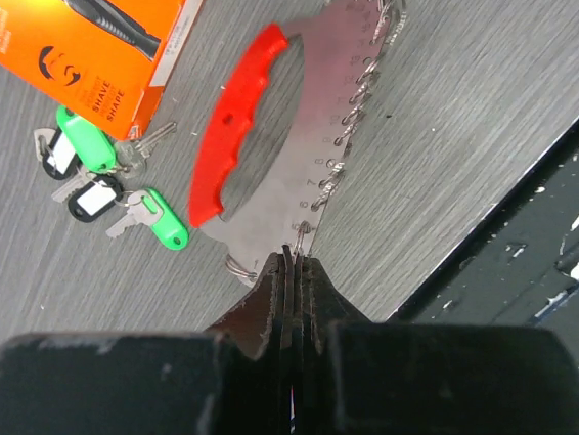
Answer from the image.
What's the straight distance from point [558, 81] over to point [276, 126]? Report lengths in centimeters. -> I get 15.3 centimeters.
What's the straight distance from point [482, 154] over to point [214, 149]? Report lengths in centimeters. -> I get 15.4 centimeters.
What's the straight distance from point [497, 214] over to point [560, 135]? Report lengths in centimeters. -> I get 5.4 centimeters.
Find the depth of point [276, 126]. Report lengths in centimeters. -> 23.9 centimeters, roughly.
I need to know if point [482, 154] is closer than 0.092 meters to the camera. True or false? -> false
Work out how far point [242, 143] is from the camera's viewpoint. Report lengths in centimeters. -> That's 24.6 centimeters.
